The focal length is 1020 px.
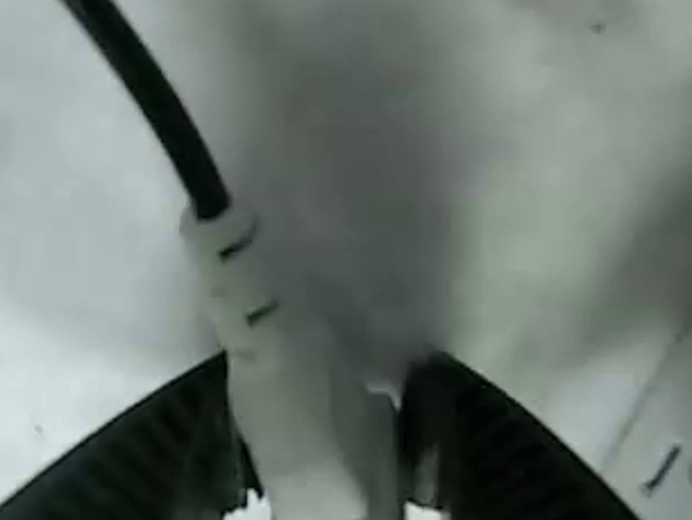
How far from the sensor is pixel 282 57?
9.9cm

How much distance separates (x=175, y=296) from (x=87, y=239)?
1.2 cm

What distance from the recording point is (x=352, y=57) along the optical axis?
99 mm

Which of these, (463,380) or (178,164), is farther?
(463,380)

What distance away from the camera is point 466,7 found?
0.320 ft

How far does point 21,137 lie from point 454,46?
44mm

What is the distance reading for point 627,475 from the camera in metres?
0.127

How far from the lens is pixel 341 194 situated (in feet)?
0.352

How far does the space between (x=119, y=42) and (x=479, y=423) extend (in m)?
0.056

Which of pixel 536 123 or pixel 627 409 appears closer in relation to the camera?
pixel 536 123

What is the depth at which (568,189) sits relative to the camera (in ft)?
0.359

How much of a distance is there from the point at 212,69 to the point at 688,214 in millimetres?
54

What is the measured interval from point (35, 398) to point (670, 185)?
75 mm

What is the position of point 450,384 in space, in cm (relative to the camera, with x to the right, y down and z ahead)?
(1.2, 1.4, 11.7)

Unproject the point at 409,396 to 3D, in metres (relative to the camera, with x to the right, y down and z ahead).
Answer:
(0.007, 0.016, 0.121)

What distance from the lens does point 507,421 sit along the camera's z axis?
0.113 metres

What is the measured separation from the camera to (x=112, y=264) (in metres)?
0.109

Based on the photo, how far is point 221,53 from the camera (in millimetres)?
98

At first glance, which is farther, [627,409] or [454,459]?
[627,409]

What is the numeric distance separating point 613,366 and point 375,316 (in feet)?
0.099

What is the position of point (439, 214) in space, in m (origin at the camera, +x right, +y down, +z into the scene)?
(0.010, -0.005, 0.110)
